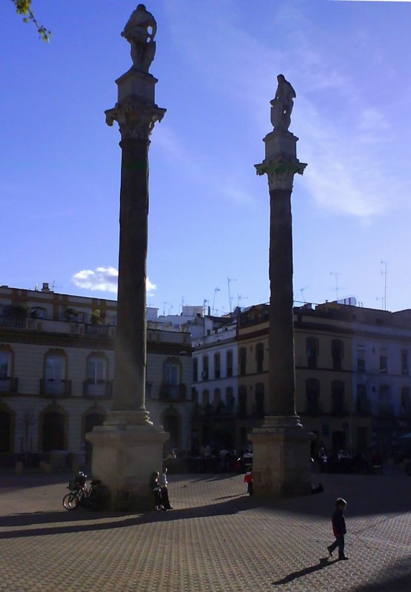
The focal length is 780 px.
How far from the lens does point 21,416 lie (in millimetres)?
48375

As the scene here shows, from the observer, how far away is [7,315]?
4962 centimetres

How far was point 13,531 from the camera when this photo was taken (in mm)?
15320

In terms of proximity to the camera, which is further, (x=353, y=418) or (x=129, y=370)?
(x=353, y=418)

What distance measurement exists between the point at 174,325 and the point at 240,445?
56.3 feet

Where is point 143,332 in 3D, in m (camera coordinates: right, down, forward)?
(-1.62, 0.95, 20.14)

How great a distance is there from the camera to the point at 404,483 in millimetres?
29719

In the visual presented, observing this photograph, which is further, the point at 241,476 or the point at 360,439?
the point at 360,439

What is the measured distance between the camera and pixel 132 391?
64.8 feet

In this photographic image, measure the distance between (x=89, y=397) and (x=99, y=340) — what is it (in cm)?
388

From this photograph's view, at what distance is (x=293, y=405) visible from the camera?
2377cm

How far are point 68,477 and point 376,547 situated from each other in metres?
23.6

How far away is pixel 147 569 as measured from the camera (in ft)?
38.1

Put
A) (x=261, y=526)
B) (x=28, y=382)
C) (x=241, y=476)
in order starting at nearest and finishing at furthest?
(x=261, y=526)
(x=241, y=476)
(x=28, y=382)

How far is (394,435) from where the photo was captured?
64.6 m

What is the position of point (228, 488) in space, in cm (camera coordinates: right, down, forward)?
(85, 712, 2862)

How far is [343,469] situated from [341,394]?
85.4 ft

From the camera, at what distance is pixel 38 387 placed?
4959cm

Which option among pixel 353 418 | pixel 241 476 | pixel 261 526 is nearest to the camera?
pixel 261 526

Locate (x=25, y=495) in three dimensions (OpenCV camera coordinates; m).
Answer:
(-6.00, 6.66, 25.86)

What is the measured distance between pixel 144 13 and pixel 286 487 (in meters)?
14.1

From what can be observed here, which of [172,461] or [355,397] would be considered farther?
[355,397]

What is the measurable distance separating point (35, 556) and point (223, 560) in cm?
301
